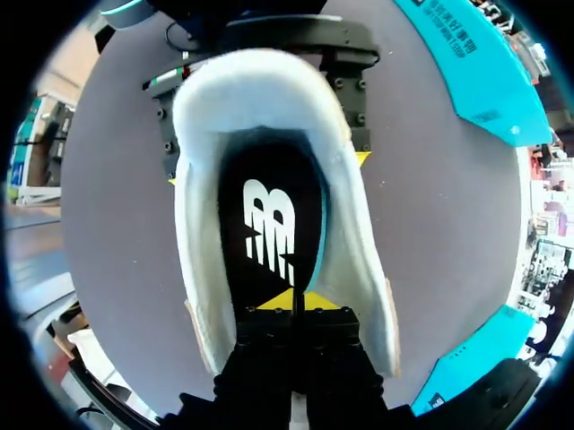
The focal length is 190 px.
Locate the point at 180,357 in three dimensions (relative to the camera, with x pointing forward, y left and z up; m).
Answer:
(0.154, 0.149, -0.173)

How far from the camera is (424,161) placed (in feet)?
0.536

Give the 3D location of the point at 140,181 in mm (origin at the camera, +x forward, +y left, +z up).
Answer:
(135, 158, 39)

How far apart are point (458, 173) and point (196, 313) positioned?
28.6cm

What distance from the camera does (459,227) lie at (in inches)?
6.98

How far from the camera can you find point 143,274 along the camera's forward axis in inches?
5.62

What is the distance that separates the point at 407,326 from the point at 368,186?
0.181m

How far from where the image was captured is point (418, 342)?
189mm

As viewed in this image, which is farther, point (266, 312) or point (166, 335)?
point (166, 335)

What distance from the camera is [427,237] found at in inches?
6.75

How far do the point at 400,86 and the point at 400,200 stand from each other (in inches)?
5.36

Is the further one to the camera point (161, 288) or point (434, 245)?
point (434, 245)

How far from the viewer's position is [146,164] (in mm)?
135

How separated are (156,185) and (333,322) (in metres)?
0.180

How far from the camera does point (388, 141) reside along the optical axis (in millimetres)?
157

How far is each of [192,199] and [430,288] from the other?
0.251 m

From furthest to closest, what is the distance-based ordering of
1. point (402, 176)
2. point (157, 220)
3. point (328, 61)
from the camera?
point (402, 176) → point (157, 220) → point (328, 61)

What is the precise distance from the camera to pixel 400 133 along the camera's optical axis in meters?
0.157

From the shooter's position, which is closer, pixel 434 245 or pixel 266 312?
pixel 266 312

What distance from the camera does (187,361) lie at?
0.510 feet

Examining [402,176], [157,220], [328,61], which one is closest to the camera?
[328,61]

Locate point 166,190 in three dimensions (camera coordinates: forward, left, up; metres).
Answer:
(0.140, 0.121, 0.028)

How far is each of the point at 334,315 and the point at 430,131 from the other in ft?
0.712
